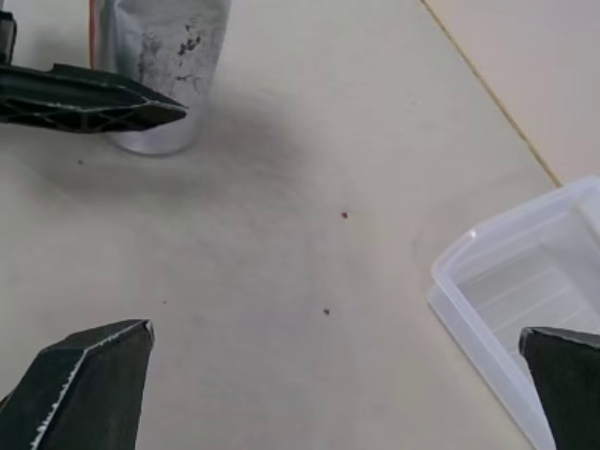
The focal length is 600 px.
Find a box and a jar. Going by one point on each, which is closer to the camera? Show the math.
Box: at (582, 310), depth ~ 29.1 cm
Jar: at (163, 28), depth ~ 22.1 cm
Compare the depths: 22.1 < 29.1
Answer: jar
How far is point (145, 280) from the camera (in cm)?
23.8
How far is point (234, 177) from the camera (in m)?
0.280
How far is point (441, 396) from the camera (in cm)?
24.8
